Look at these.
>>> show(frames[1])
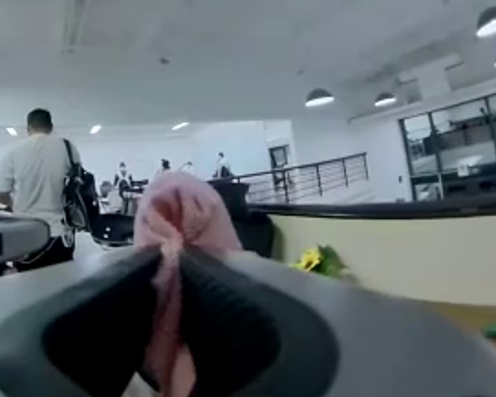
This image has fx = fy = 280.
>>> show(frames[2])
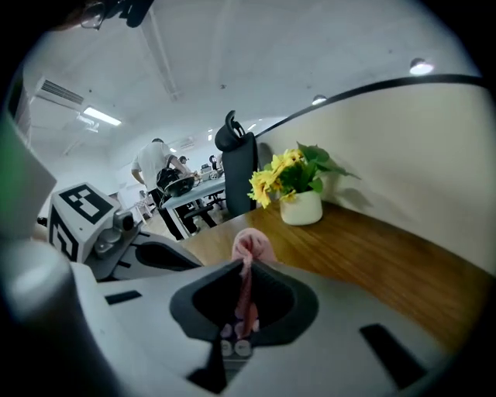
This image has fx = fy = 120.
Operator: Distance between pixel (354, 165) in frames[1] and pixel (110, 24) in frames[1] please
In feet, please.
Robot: 20.8 feet
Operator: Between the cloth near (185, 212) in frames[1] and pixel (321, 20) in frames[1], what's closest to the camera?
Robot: the cloth near (185, 212) in frames[1]
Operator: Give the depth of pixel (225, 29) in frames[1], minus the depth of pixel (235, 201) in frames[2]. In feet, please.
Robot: 10.1 feet
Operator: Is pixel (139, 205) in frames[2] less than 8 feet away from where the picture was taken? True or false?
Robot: false
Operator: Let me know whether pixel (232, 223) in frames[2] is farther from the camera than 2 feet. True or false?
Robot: false
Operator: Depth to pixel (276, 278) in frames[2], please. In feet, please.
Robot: 0.2 feet
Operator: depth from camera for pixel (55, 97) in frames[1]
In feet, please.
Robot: 11.0 feet
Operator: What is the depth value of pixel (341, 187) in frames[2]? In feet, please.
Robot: 0.8 feet
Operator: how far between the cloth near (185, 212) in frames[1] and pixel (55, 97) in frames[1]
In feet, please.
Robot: 14.9 feet
